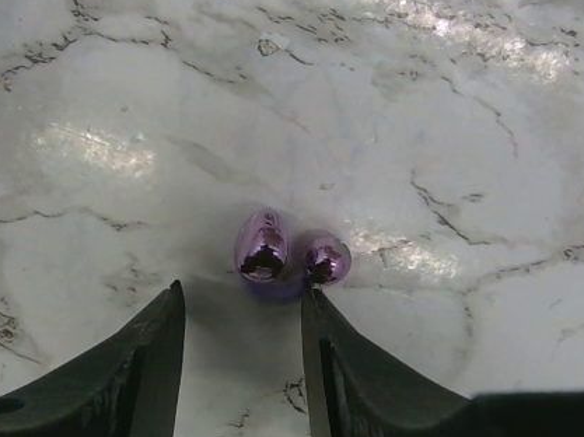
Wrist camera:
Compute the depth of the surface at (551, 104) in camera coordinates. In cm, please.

The surface at (551, 104) sits about 14.1 cm away.

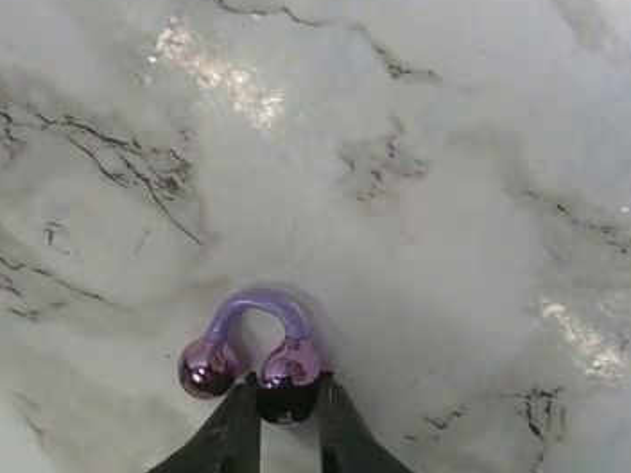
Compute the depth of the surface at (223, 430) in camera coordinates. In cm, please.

The surface at (223, 430) sits about 11.1 cm away.

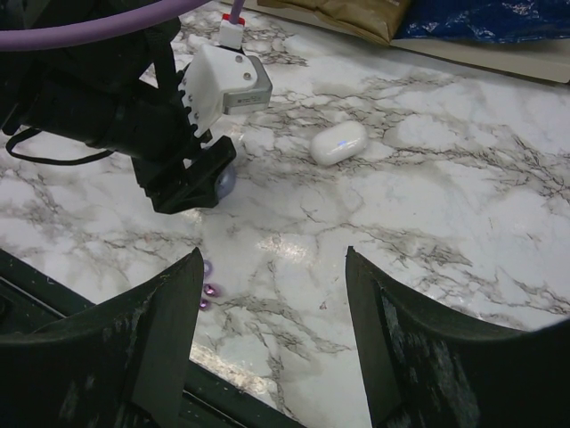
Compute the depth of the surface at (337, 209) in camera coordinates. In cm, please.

The surface at (337, 209) sits about 38.6 cm away.

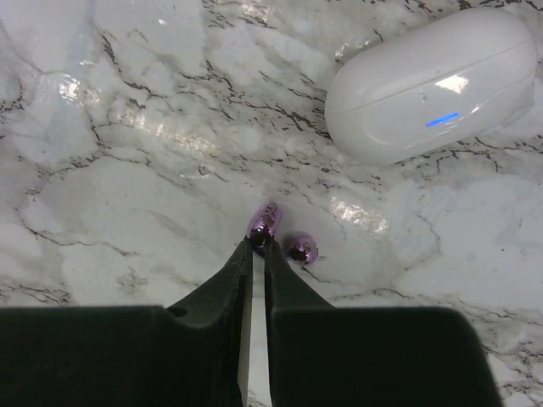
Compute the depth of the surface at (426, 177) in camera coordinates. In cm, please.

The surface at (426, 177) sits about 13.8 cm away.

